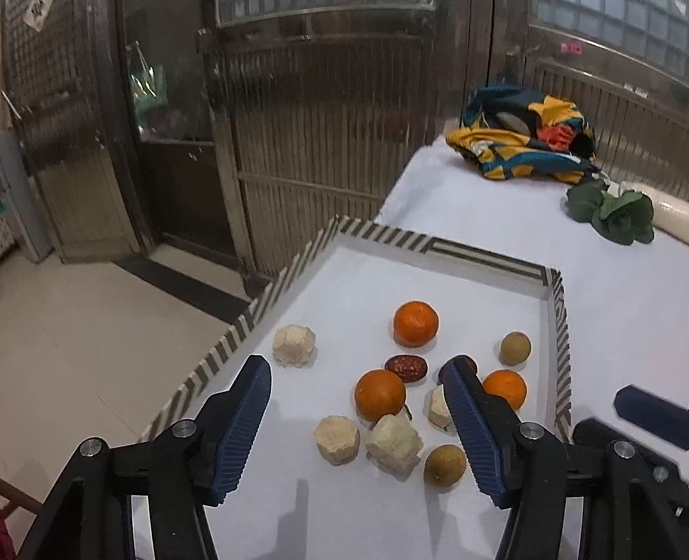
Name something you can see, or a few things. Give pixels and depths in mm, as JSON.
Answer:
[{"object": "striped-rim tray", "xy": [559, 331], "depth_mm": 227}]

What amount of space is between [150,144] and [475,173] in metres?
1.533

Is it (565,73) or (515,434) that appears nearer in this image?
(515,434)

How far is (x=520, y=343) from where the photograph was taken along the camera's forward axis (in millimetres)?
223

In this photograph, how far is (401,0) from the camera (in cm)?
55.5

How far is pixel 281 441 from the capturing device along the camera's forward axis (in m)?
0.195

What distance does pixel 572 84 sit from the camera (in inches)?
19.72

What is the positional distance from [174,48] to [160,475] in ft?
5.096

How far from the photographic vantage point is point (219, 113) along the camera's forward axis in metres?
0.954

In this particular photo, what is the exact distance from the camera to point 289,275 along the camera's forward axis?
27.6 centimetres

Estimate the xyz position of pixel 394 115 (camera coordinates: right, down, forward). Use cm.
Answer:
(11.7, -39.5, 74.5)

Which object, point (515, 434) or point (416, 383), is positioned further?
point (416, 383)

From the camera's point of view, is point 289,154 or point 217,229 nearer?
point 289,154

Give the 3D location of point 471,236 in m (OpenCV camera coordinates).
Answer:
(0.147, -0.050, 0.373)

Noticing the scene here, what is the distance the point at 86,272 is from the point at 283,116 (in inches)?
65.33

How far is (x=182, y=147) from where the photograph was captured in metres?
1.288

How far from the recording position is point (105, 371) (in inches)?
44.85

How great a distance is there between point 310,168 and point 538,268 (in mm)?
799
